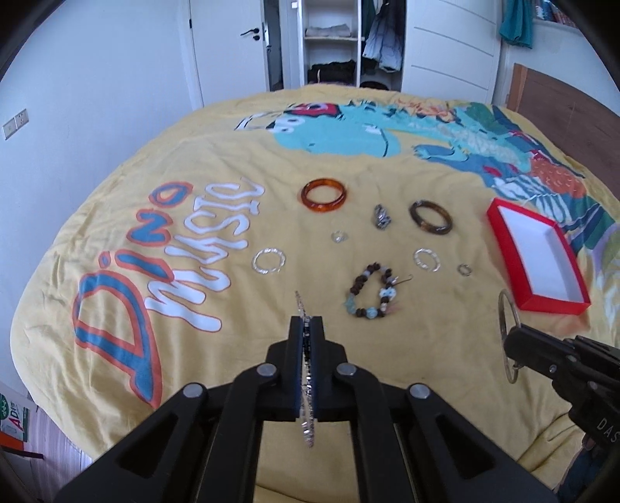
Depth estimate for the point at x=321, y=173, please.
42 centimeters
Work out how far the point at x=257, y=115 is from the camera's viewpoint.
70 centimeters
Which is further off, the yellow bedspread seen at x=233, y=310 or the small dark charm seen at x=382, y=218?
the small dark charm
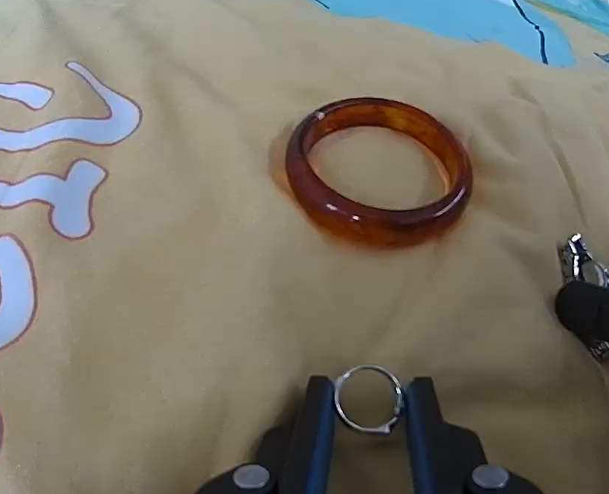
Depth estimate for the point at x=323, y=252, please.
15 centimeters
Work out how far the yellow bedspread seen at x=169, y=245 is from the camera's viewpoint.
14 centimeters
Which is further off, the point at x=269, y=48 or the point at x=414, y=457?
the point at x=269, y=48
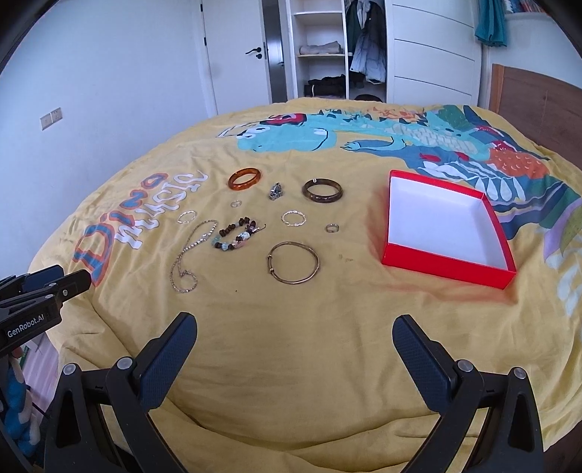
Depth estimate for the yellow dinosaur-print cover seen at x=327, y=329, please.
22 centimeters
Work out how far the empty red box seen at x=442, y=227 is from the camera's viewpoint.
32 centimeters
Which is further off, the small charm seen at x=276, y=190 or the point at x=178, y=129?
the point at x=178, y=129
